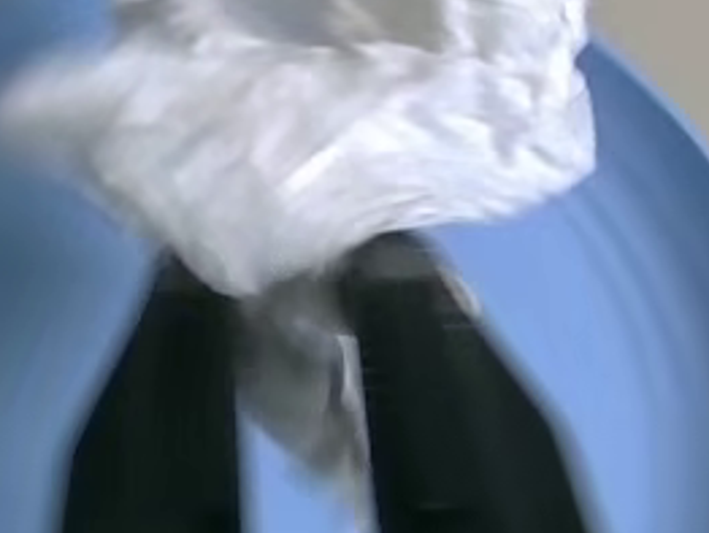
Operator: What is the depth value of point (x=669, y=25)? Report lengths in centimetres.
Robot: 28.3
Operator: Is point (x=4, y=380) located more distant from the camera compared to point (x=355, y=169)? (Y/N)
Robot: Y.
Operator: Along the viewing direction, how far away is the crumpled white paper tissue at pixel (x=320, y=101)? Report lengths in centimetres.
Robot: 10.5
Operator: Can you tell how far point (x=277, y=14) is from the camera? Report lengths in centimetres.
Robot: 11.3
